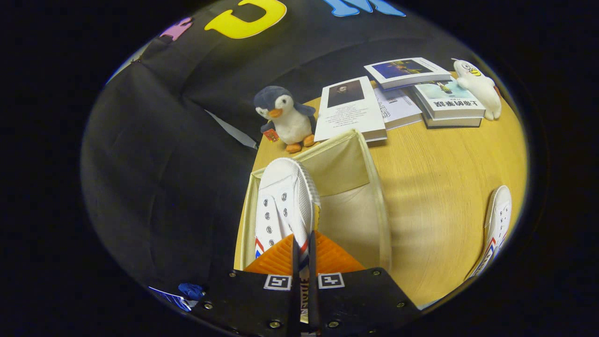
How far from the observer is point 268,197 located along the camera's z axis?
0.165 meters

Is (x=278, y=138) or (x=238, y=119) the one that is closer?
(x=278, y=138)

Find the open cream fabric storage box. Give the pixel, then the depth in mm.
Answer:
(379, 206), 122 mm

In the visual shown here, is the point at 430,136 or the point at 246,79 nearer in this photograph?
the point at 430,136

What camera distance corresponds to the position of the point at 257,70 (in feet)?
1.748

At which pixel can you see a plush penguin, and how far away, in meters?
(285, 117), 0.390 meters

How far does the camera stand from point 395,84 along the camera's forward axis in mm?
269

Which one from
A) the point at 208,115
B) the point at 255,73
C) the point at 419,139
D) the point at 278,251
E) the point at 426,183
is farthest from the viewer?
the point at 208,115

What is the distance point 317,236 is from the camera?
0.419 ft

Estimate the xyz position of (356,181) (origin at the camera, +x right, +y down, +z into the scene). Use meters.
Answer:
(0.106, 0.017, 0.297)

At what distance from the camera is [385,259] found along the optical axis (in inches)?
3.83

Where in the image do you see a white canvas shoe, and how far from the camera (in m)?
(283,201), 0.148 m

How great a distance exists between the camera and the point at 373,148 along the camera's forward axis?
0.341 meters

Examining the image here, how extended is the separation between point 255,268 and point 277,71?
2.515 feet

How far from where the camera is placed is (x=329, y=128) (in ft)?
1.159

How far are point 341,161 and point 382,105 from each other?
0.267 meters

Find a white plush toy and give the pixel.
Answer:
[479,86]

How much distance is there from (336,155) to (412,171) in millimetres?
185

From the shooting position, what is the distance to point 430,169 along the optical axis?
0.236 metres

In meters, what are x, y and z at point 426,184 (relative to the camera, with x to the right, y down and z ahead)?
(0.241, 0.023, 0.231)

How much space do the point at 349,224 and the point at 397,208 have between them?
0.107 meters
